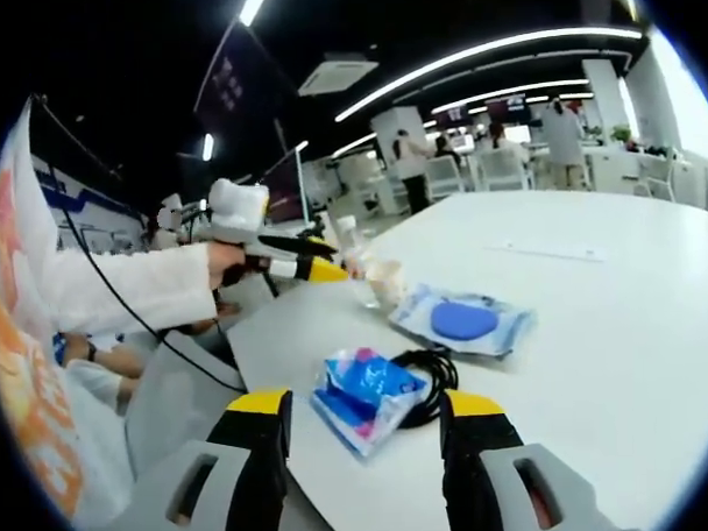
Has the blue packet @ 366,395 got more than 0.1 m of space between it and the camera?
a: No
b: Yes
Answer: b
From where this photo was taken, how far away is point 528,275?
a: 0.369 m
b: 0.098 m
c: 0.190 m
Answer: a
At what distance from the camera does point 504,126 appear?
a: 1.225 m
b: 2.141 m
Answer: b
